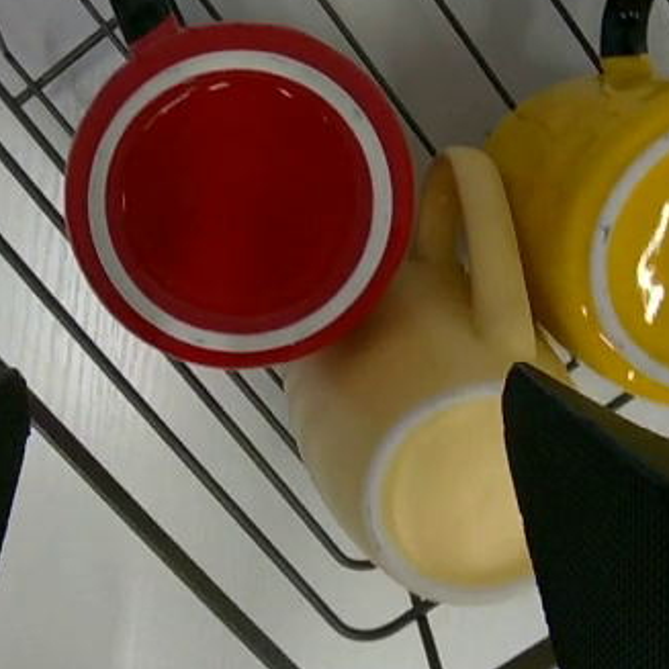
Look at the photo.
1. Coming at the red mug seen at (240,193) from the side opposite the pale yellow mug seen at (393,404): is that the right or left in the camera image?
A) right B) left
B
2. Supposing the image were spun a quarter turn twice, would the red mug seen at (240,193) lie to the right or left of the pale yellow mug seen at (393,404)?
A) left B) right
B
